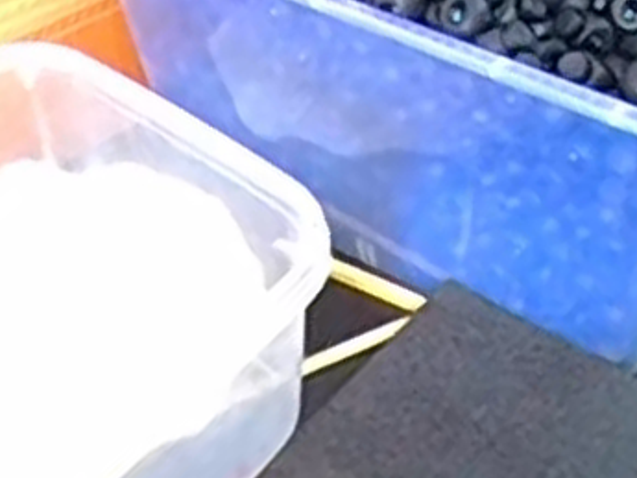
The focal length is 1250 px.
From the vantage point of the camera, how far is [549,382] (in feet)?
1.536

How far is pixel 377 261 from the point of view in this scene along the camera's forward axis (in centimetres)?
53.9

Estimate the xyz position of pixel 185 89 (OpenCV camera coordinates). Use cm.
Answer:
(-5.8, -6.6, 56.2)

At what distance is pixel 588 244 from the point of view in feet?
1.440

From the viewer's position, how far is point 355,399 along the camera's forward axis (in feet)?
1.551

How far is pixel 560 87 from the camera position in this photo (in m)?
0.390

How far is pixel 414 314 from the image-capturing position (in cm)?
51.4

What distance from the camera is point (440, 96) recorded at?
0.440 m

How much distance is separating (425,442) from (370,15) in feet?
0.504

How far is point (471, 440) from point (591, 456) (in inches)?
1.71

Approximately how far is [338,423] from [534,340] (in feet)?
0.271

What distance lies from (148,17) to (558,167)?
0.680 ft

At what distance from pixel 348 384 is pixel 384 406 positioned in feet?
0.060

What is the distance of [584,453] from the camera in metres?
0.444

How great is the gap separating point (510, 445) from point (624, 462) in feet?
0.135

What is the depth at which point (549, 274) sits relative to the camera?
460 millimetres

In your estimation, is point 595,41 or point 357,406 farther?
point 357,406

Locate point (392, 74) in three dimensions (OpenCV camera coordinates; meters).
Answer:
(0.027, -0.059, 0.450)

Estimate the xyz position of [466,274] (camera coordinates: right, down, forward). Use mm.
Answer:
(59, 14, 496)
